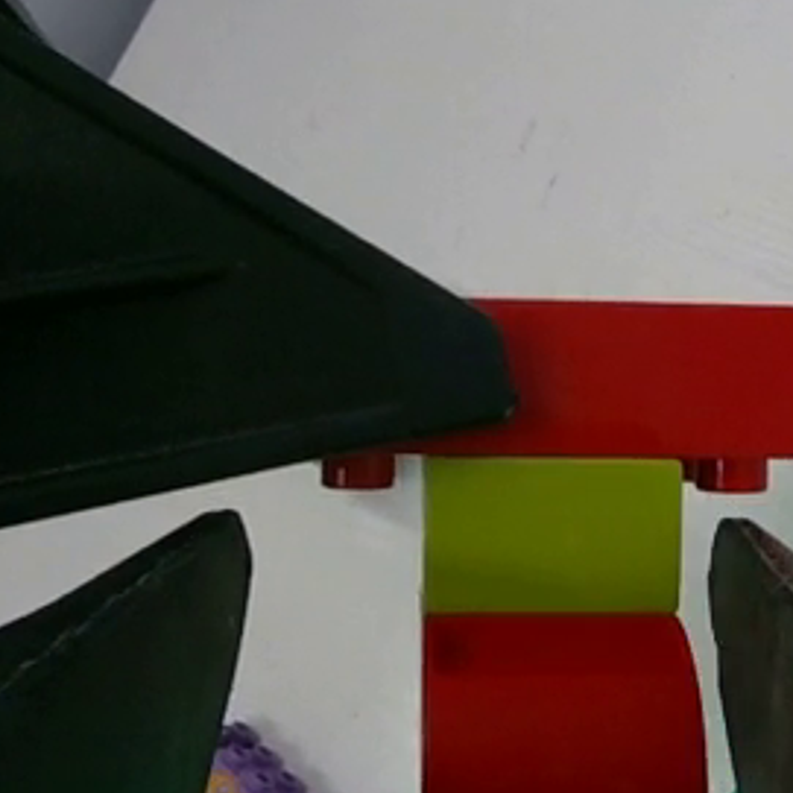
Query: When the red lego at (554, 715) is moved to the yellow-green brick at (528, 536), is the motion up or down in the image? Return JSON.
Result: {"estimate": "up"}
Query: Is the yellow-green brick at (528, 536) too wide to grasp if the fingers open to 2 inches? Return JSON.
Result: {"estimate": false}
